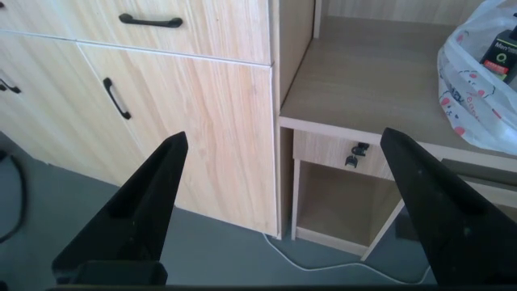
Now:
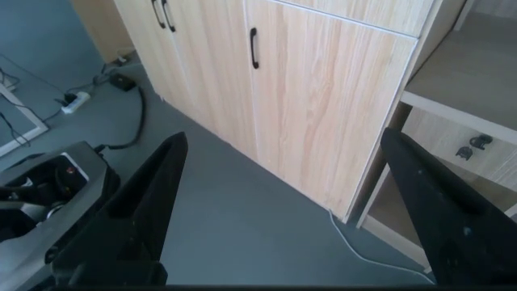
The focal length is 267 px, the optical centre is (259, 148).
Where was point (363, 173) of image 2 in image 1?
[276, 195]
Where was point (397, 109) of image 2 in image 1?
[282, 133]
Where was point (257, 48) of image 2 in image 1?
[119, 98]
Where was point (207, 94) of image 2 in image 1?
[91, 151]
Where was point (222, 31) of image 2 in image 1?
[75, 86]
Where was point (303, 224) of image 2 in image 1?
[238, 256]
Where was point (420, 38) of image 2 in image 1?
[273, 65]
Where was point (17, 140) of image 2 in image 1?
out of view
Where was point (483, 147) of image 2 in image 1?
[364, 153]
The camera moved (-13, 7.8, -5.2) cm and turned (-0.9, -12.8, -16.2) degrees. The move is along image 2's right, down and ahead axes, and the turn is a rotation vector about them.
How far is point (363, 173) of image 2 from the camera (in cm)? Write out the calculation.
Same point in image 1: (276, 195)
Lens distortion: small
Without the rotation = (276, 195) rotated by (0.9, 12.8, 16.2) degrees = (323, 204)
Disparity in x = 323 − 363 = -40 px
Pixels from centre = 323 − 259 = 64 px
Depth = (focal length × move right − pixels from centre × move ahead) / disparity = (267 × (-13) − 64 × (-5.2)) / (-40) = (-3471 − (-332.8)) / (-40) = -3138.2 / (-40) = 78.5 cm
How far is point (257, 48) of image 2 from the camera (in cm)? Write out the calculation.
Same point in image 1: (119, 98)
Lens distortion: small
Without the rotation = (119, 98) rotated by (0.9, 12.8, 16.2) degrees = (205, 71)
Disparity in x = 205 − 257 = -52 px
Pixels from centre = 205 − 259 = -54 px
Depth = (focal length × move right − pixels from centre × move ahead) / disparity = (267 × (-13) − (-54) × (-5.2)) / (-52) = (-3471 − 280.8) / (-52) = -3751.8 / (-52) = 72.2 cm
